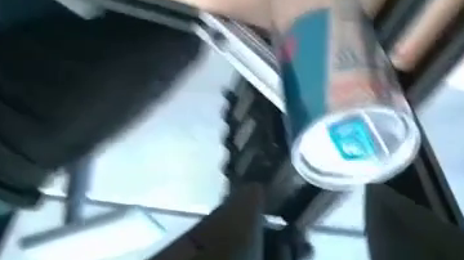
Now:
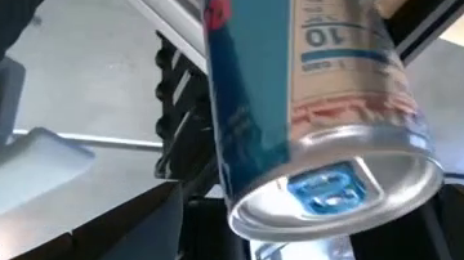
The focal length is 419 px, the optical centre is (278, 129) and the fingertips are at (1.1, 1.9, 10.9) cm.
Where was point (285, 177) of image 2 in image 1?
[324, 125]
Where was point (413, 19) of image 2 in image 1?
[426, 66]
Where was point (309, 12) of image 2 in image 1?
[339, 45]
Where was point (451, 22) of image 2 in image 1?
[456, 68]
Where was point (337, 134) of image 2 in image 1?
[352, 101]
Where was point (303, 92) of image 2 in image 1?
[334, 81]
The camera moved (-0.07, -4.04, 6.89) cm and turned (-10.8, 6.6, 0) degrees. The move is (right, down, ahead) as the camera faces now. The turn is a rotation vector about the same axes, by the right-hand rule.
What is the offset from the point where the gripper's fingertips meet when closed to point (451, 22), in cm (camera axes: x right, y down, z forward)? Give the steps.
Match in image 1: (456, 68)
Lens distortion: small
Corrected for the turn = (456, 68) rotated by (10.8, -6.6, 0) degrees = (408, -12)
Parallax in x = 408 - 451 = -43 px
Pixels from centre = 408 - 278 = 130 px
Depth = (focal length · move right - pixels from centre · move ahead) / parallax = (419 · (-0.07) - 130 · 6.89) / (-43) = (-29.33 - 895.7) / (-43) = -925.03 / (-43) = 21.5 cm
Right of the camera = (x - centre x) · depth / focal length = (451 - 278) · 21.5 / 419 = 8.9 cm
Down from the camera = (y - centre y) · depth / focal length = (22 - 129) · 21.5 / 419 = -5.5 cm
Offset = (right, down, depth) - fingertips = (8.9, -5.5, 21.5) - (1.1, 1.9, 10.9) = (7.8, -7.4, 10.6) cm
Is that point where the fingertips would close? no
